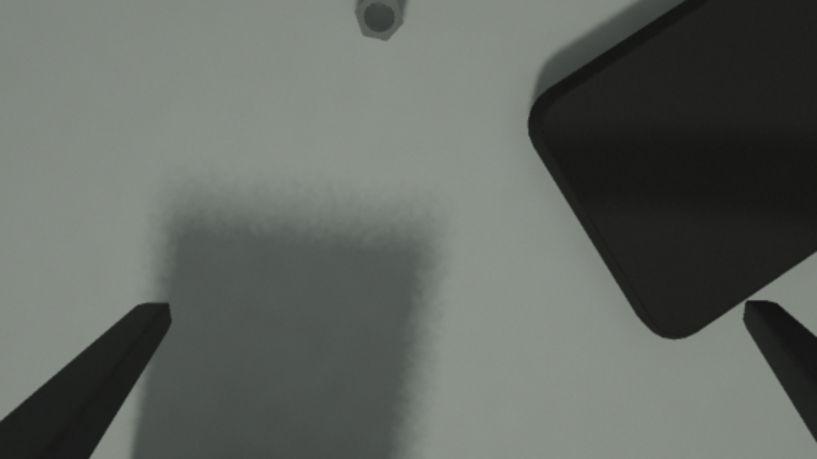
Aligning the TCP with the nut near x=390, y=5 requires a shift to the left.
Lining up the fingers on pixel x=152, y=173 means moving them 6.9 cm left and 0.5 cm up.
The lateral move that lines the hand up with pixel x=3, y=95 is 9.8 cm left.
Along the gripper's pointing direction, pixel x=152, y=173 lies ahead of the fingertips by 4.8 cm.
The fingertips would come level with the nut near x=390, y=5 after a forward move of 5.8 cm.
